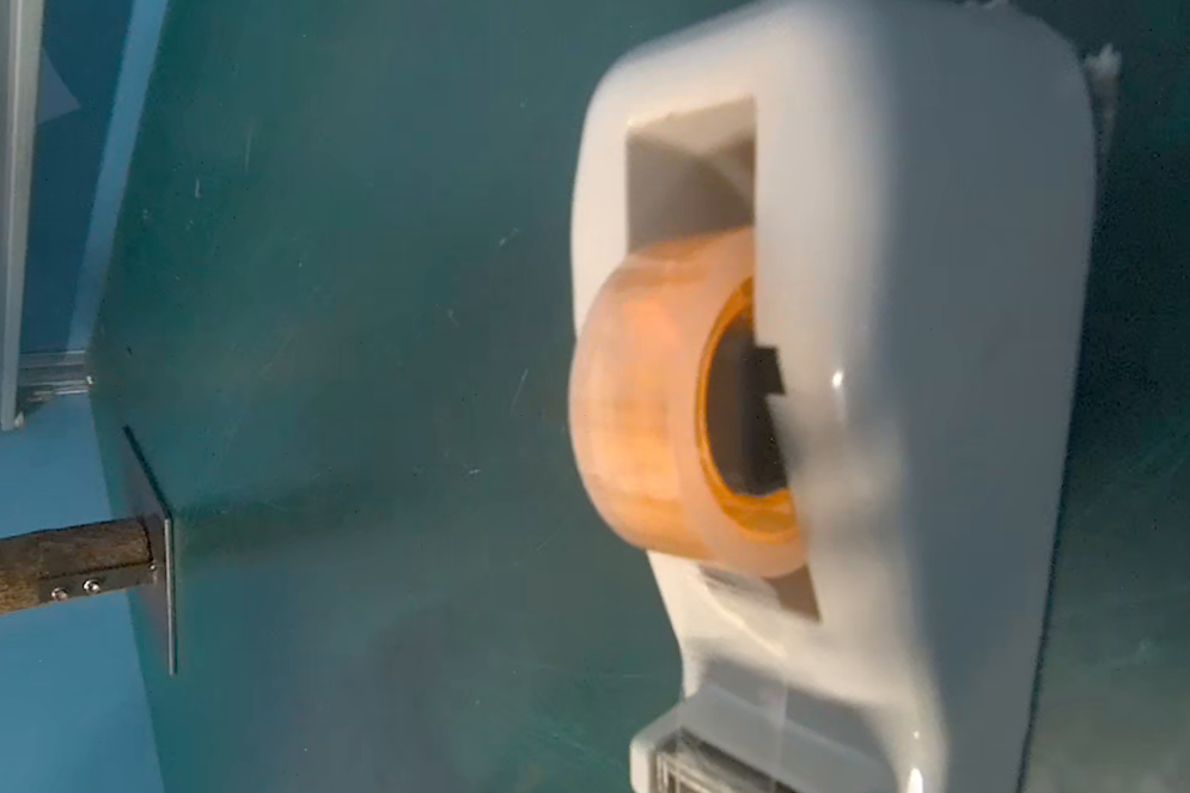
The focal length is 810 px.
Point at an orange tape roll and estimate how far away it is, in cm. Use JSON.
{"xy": [673, 371], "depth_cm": 9.8}
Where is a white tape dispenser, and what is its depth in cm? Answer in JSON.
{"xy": [833, 177], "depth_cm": 8.7}
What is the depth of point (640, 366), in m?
0.10
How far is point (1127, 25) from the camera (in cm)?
10.5
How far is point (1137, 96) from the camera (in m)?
0.10
